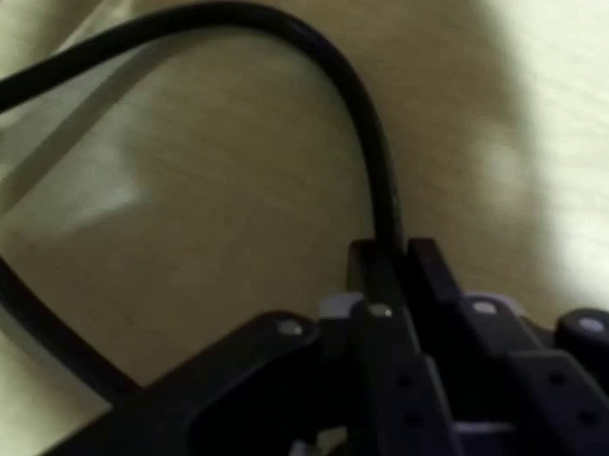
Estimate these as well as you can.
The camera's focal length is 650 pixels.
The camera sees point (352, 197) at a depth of 7 inches.
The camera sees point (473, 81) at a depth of 8 inches.
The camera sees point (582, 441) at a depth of 3 inches.
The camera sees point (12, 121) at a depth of 7 inches.
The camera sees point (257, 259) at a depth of 7 inches.
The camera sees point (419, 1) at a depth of 8 inches.
